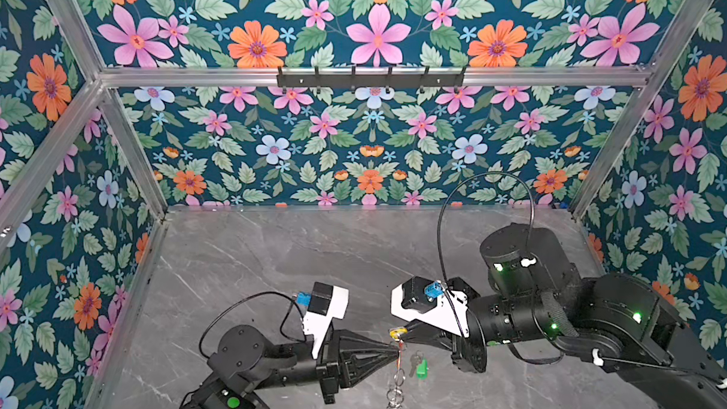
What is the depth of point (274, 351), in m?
0.556
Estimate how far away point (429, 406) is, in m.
0.888
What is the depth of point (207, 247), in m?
1.152
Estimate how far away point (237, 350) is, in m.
0.521
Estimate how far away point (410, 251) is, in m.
1.142
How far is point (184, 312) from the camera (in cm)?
102.3
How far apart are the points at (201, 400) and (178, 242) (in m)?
0.710
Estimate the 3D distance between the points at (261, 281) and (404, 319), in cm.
65.8
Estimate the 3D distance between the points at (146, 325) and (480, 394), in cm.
75.7
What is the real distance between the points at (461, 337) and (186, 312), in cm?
73.7
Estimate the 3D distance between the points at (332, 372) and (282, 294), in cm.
11.6
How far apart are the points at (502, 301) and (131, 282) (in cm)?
97.9
